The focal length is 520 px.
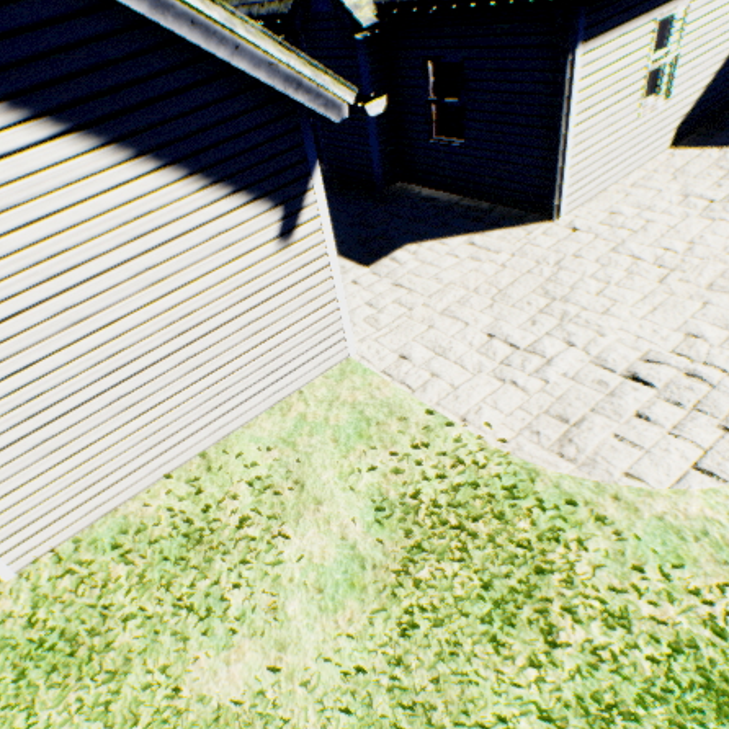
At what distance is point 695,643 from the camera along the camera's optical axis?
421 cm

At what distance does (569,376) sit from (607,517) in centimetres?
203

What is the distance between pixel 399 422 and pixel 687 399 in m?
3.18

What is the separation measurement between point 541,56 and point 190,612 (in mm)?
9204

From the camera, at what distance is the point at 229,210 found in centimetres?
552

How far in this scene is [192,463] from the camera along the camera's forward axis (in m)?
6.48

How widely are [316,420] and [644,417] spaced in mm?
3765

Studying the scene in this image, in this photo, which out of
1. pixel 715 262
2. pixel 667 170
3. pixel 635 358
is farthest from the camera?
pixel 667 170

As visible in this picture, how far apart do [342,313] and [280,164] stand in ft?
7.19

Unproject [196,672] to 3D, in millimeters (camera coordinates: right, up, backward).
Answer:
(-1516, -2781, -4471)

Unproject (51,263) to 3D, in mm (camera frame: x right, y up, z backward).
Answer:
(-2864, 913, -4552)

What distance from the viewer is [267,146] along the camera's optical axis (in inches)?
218

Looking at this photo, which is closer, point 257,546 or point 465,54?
point 257,546

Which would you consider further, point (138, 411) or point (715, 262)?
point (715, 262)

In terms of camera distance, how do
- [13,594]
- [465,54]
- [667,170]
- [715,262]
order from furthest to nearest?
[667,170] > [465,54] > [715,262] > [13,594]

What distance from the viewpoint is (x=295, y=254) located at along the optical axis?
6316 mm

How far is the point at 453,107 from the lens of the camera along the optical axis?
35.2 ft

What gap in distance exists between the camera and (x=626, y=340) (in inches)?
279

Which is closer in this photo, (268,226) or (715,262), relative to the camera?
(268,226)

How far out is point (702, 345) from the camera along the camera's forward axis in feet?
22.4

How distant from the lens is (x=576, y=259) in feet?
28.8

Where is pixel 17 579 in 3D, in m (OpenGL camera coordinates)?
(-3.93, -2.43, -5.45)

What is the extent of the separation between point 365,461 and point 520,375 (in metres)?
2.33
